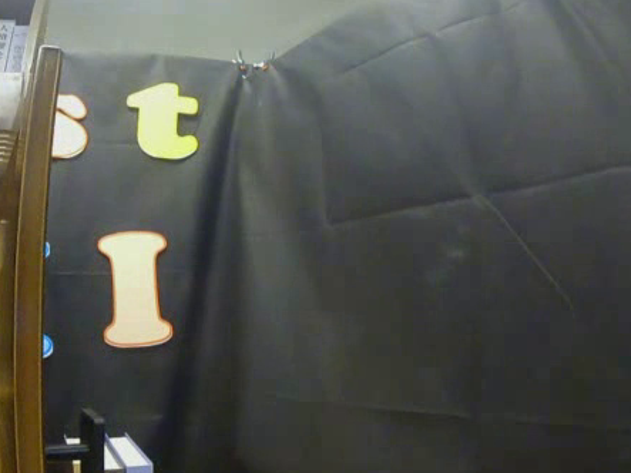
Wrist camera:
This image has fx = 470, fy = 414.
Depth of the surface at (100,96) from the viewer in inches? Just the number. 47.6
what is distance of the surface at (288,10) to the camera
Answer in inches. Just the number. 59.1
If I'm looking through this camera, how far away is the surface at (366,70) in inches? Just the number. 37.3
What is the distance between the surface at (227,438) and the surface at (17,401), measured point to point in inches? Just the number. 39.9
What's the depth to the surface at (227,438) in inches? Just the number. 40.1
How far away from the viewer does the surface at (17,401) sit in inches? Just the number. 5.4
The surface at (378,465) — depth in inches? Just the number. 26.5
